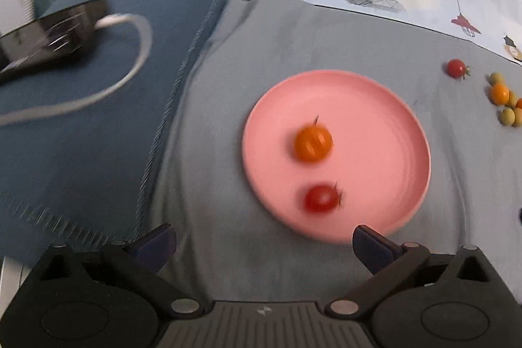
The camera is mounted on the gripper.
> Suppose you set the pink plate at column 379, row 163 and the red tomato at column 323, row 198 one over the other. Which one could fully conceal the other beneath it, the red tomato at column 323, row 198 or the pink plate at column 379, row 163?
the pink plate
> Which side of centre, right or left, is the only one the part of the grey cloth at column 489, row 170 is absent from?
left
